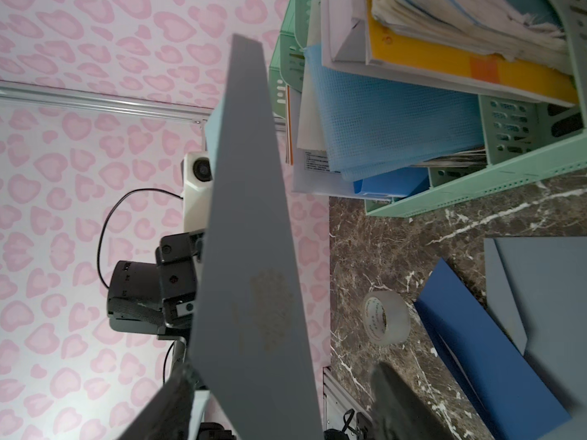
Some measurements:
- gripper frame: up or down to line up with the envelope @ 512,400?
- down
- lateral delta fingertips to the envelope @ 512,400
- right: 28.7 cm
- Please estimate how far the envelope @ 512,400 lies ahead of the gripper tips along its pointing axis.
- 15.7 cm
